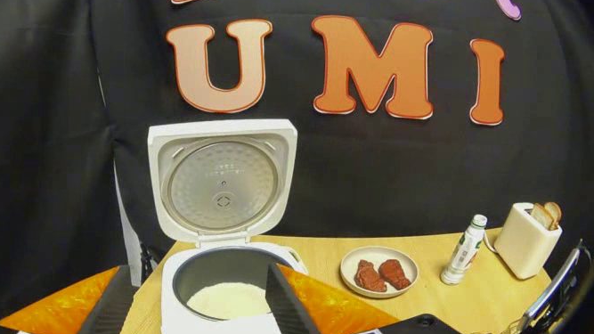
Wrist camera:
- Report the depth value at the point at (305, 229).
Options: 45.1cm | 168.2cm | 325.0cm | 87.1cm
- 87.1cm
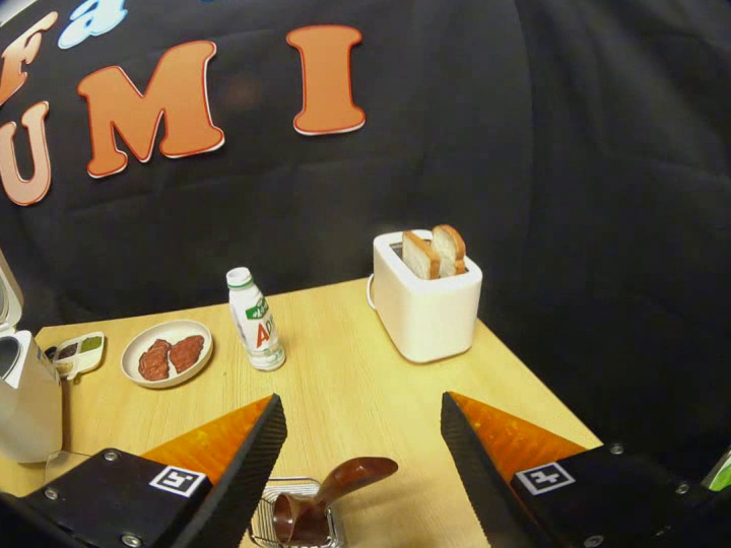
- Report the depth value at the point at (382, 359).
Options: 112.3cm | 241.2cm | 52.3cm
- 52.3cm
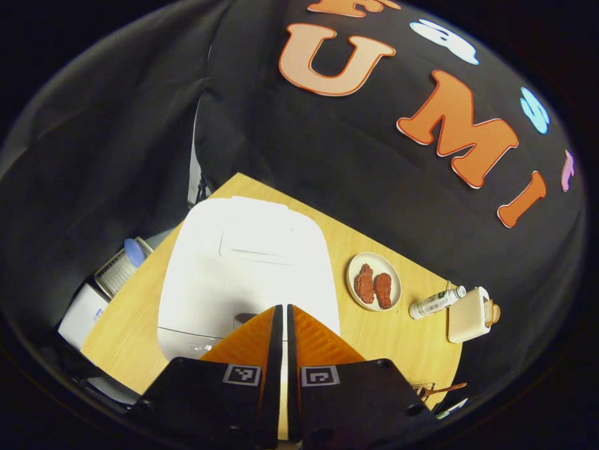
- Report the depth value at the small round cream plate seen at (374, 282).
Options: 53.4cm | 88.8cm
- 53.4cm
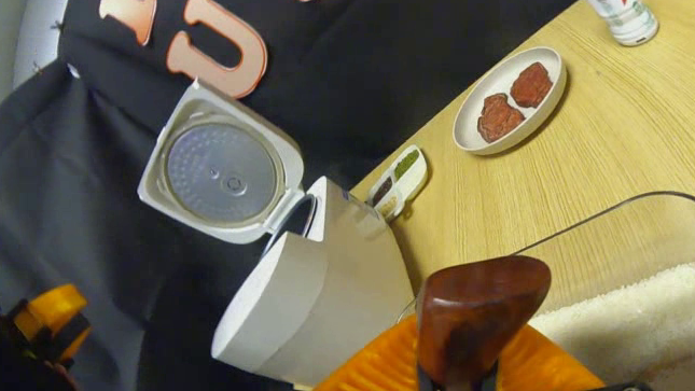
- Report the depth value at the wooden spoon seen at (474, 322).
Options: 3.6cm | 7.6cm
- 7.6cm
